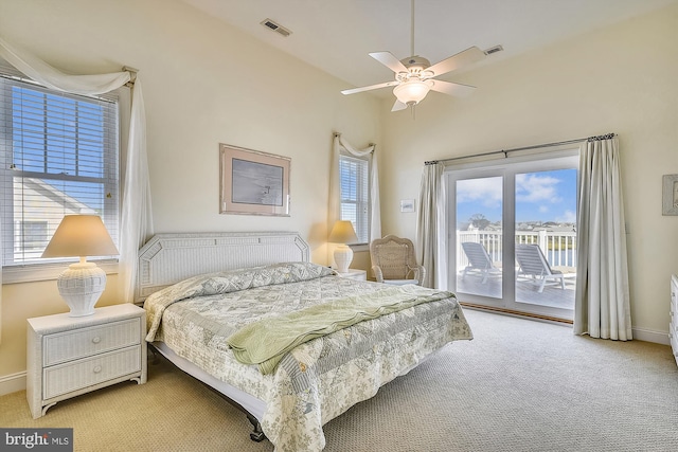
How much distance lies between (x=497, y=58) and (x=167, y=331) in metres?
4.88

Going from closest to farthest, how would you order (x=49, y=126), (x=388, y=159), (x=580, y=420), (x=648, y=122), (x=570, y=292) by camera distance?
(x=580, y=420), (x=49, y=126), (x=648, y=122), (x=570, y=292), (x=388, y=159)

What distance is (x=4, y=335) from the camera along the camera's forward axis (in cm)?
238

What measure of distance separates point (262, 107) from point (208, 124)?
0.76 m

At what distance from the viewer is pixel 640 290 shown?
3510 millimetres

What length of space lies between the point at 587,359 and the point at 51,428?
4155 mm

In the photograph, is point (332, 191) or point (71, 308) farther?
point (332, 191)

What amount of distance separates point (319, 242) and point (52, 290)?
2912 mm

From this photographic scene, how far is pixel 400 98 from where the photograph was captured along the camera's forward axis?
2.66 metres

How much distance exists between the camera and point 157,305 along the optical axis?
2.61 m

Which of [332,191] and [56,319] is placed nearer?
[56,319]

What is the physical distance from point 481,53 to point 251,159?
103 inches

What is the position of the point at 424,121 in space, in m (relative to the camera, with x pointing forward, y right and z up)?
(5.16, 1.35, 1.66)

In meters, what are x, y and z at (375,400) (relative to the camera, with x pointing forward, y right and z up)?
(2.27, 0.25, -1.21)

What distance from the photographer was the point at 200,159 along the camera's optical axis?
343cm

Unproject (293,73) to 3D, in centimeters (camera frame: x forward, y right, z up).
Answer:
(430, -59, 201)

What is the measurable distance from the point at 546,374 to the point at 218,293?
9.33 ft

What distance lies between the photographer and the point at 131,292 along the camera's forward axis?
9.22ft

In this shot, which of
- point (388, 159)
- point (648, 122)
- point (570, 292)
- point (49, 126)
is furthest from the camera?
point (388, 159)

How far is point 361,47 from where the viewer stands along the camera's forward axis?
4039mm

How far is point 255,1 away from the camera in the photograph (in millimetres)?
3209

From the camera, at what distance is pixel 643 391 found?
2412 mm

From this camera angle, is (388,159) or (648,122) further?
(388,159)
